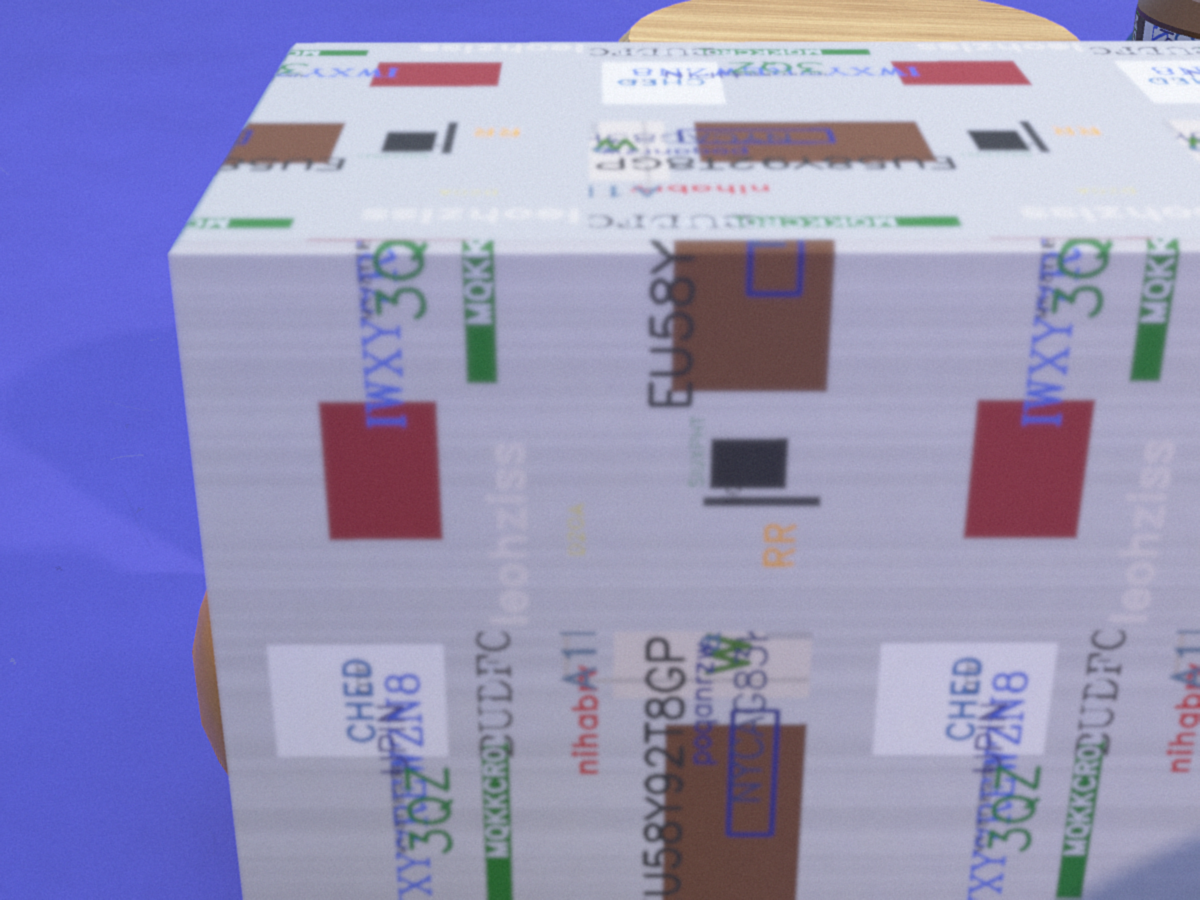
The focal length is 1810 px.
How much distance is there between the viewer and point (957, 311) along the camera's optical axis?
5.55 inches

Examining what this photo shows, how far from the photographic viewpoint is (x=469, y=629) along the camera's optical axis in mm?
154

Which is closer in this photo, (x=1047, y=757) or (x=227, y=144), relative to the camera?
(x=1047, y=757)

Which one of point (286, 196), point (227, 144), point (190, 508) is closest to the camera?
point (286, 196)

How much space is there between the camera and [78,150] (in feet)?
2.240

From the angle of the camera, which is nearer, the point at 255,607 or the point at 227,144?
the point at 255,607

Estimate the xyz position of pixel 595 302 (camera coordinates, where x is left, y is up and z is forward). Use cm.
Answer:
(0.0, 1.1, 14.0)

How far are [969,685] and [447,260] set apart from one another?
5.9 centimetres

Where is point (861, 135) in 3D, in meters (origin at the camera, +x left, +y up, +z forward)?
(-0.024, 0.028, 0.163)

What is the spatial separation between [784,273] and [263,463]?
0.147ft

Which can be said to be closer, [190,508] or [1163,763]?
[1163,763]

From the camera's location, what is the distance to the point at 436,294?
140mm

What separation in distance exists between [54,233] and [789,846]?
0.492m

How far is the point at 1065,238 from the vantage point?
139 mm

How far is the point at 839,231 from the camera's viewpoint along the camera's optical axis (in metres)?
0.141

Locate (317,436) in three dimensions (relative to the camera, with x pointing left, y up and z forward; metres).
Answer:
(0.023, 0.001, 0.146)

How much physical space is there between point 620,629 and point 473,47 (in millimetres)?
71

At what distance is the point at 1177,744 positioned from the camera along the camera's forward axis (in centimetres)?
16.0

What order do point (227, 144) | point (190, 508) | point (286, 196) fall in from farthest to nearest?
1. point (227, 144)
2. point (190, 508)
3. point (286, 196)

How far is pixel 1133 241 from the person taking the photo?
139 mm

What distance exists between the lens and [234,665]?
0.510 ft

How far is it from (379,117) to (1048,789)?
3.41 inches

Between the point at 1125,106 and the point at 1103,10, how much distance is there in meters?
0.759
